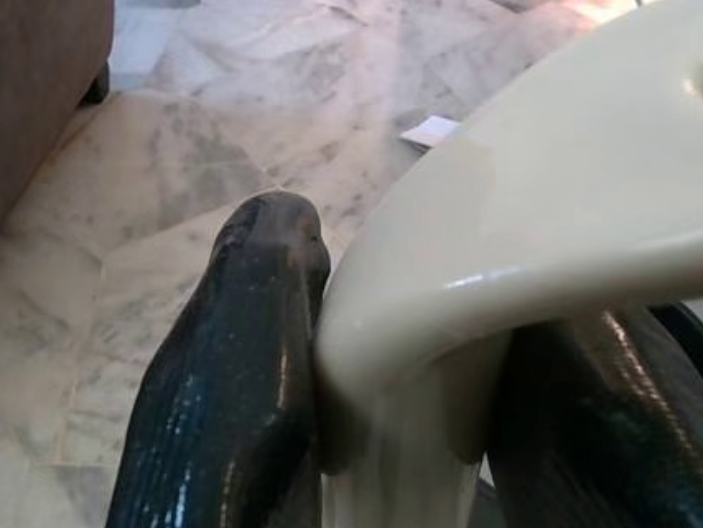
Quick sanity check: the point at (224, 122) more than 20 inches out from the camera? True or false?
true
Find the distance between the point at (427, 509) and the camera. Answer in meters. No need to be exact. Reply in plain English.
In this image, the depth of the point at (427, 509) is roughly 0.09 meters.
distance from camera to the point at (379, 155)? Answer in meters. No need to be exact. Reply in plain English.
From where the picture was taken, the point at (379, 155) is about 1.18 meters away.
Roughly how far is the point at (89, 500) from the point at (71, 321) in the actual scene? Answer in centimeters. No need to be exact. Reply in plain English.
The segment joining the point at (89, 500) and the point at (71, 321) has a length of 26 centimeters.
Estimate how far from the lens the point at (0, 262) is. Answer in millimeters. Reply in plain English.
The range from the camera to the point at (0, 262) is 981 millimeters.
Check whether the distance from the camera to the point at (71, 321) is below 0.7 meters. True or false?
false
